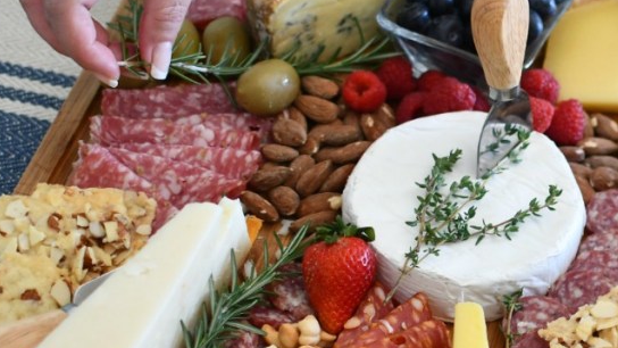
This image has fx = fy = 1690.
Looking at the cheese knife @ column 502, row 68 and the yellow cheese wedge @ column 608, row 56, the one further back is the yellow cheese wedge.
